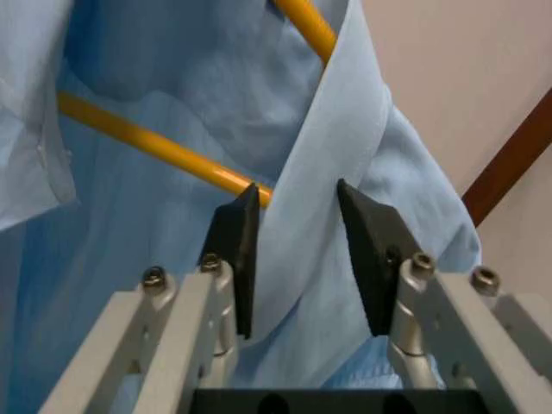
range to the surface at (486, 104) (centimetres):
58.7
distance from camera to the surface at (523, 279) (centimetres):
67.5
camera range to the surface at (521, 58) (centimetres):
55.7
